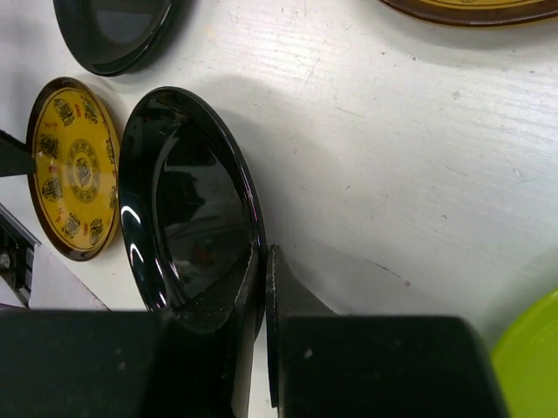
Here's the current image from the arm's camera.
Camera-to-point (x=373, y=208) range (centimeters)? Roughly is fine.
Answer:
Looks like 16 cm.
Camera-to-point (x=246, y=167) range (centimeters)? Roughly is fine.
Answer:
Looks like 14 cm.
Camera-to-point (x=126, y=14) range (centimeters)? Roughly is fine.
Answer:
Looks like 23 cm.
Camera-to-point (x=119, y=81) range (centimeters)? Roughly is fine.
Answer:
Looks like 25 cm.
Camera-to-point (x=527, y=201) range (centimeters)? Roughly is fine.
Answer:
Looks like 13 cm.
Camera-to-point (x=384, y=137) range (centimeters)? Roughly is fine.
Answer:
Looks like 15 cm.
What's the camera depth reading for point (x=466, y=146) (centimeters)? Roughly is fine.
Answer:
The depth is 13 cm.
